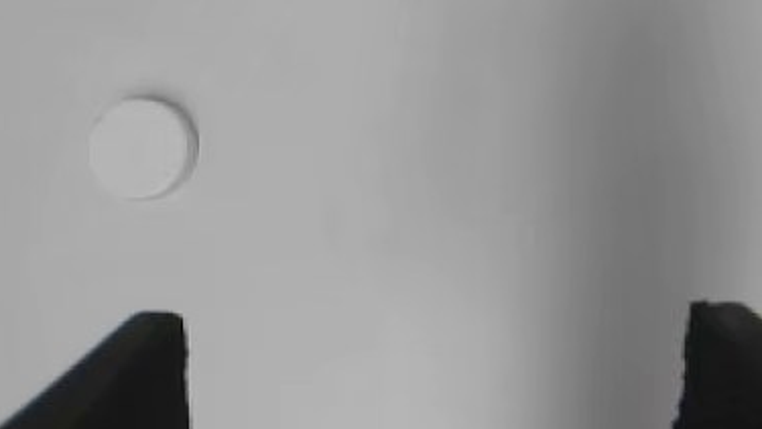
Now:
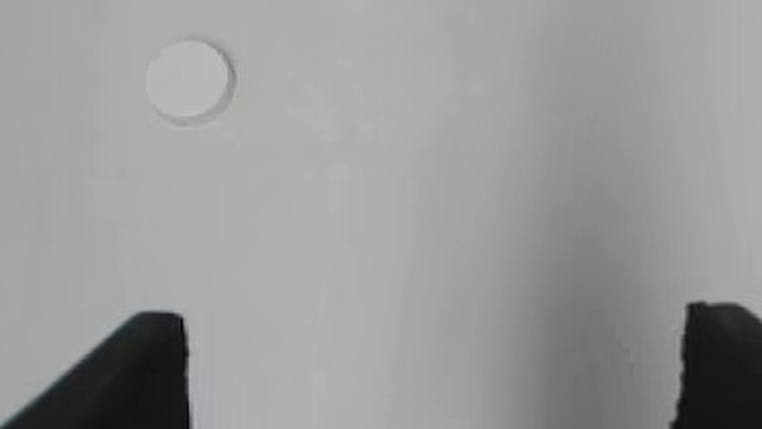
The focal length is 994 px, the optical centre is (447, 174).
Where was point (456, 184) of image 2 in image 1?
[466, 280]
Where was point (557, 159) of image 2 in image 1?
[590, 251]
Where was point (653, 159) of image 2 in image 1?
[708, 252]
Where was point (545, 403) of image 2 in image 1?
out of view
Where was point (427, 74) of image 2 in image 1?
[432, 138]
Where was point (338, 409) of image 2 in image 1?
out of view
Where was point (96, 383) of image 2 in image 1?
on the gripper
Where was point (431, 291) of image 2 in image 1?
[437, 413]
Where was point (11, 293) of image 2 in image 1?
out of view
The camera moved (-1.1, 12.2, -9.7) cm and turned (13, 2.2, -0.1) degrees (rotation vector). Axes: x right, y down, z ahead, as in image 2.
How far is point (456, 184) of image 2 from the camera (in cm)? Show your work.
Match in image 1: (466, 280)
Lens distortion: small
With the camera's turn undone = (466, 280) rotated by (-13, -2.2, 0.1) degrees = (427, 518)
Shift in y = 518 - 184 = 334 px
Pixels from centre = 518 - 174 = 344 px
Depth = (focal length * move down - pixels from centre * move ahead) / shift = (994 * 12.2 - 344 * (-9.7)) / 334 = (12126.8 - (-3336.8)) / 334 = 15463.6 / 334 = 46.3 cm
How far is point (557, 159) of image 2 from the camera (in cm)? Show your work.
Match in image 1: (590, 251)
Lens distortion: small
With the camera's turn undone = (590, 251) rotated by (-13, -2.2, 0.1) degrees = (556, 485)
Shift in y = 485 - 159 = 326 px
Pixels from centre = 485 - 174 = 311 px
Depth = (focal length * move down - pixels from centre * move ahead) / shift = (994 * 12.2 - 311 * (-9.7)) / 326 = (12126.8 - (-3016.7)) / 326 = 15143.5 / 326 = 46.5 cm
